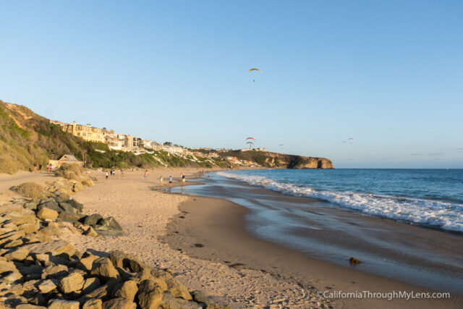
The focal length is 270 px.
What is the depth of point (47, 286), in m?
4.871
